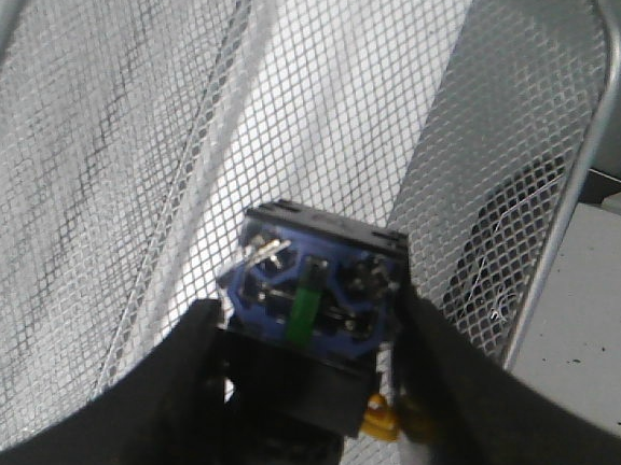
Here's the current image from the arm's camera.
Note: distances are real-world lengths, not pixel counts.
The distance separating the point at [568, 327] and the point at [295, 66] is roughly 26in.
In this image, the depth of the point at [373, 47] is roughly 10in.
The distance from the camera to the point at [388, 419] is 4in.
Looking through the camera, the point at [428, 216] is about 10in away.
